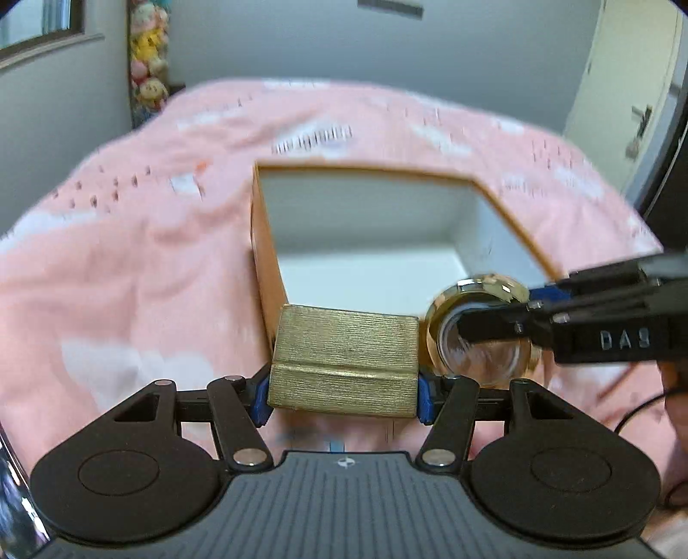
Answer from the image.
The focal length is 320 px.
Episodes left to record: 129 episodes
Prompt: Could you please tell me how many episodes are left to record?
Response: There are 129 episodes left to record.

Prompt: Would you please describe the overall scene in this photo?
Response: A black gripper holds a shiny gold block in front of an open box with a white interior, while a second black gripper on the right is by a round, clear object with a gold rim. Behind them is a bed with pink patterned bedding. The room has grey walls, a pale door and a column of colourful plush-like toys in the corner.

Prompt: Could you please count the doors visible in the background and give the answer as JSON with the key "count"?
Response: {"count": 1}

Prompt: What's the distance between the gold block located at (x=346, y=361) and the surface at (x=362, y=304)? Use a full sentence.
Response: The vector from the gold block located at (x=346, y=361) to the surface at (x=362, y=304) has a length of 24.5 cm.

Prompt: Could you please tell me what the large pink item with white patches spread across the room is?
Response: It looks like a pink patterned blanket or bedspread covering a bed.

